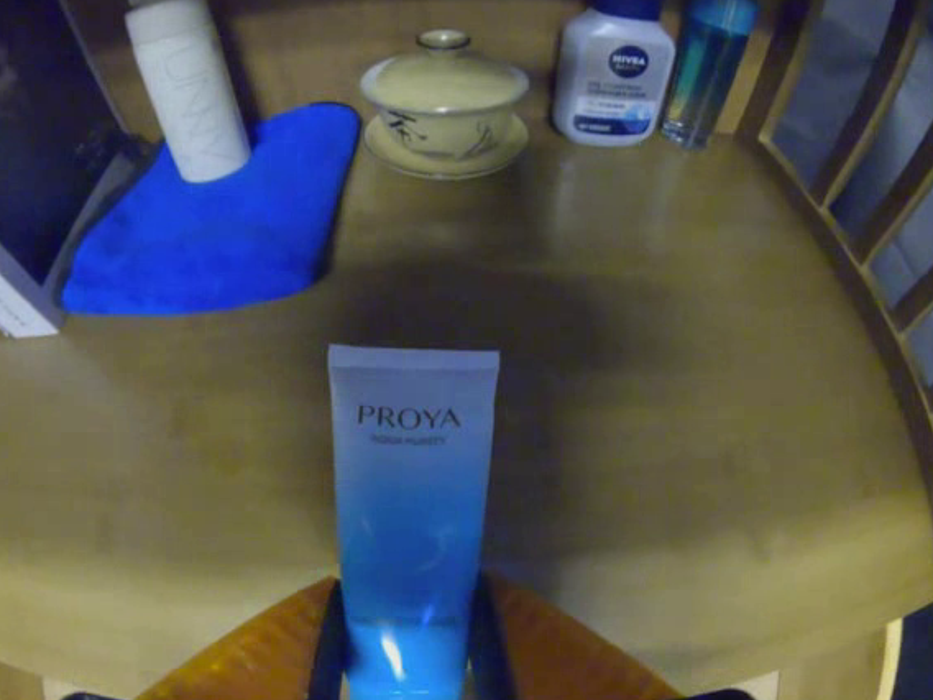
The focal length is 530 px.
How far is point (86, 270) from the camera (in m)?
0.217
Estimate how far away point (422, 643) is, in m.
0.113
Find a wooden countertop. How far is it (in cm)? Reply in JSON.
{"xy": [666, 432], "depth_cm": 18.6}
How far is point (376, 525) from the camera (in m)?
0.114
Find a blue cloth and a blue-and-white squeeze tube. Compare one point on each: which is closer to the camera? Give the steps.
Blue cloth: pixel (222, 219), depth ≈ 23.3 cm
Blue-and-white squeeze tube: pixel (411, 498), depth ≈ 11.3 cm
Compare the depths: 11.3 < 23.3
Answer: blue-and-white squeeze tube
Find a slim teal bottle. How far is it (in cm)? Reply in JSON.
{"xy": [708, 63], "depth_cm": 21.7}
